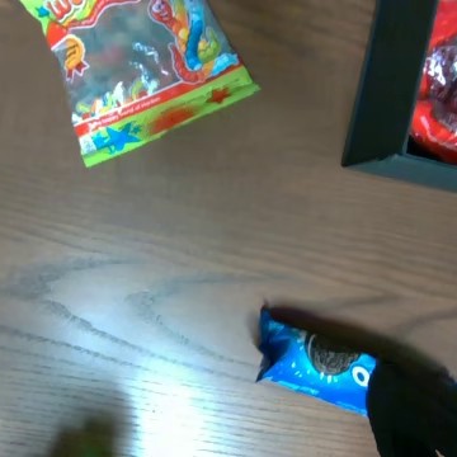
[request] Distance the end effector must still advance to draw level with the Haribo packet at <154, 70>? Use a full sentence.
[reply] Measured along the approach axis, the fingertips are short of the Haribo packet at <154, 70> by 0.243 metres.
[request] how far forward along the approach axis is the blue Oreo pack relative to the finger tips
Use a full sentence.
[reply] The gripper's remaining advance to be level with the blue Oreo pack is 0.154 metres.
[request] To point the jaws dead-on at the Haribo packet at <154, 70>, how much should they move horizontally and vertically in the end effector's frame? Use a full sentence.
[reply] The in-plane displacement from the gripper axis to the Haribo packet at <154, 70> amounts to 0.015 metres left and 0.044 metres up.
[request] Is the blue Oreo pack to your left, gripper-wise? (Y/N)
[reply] N
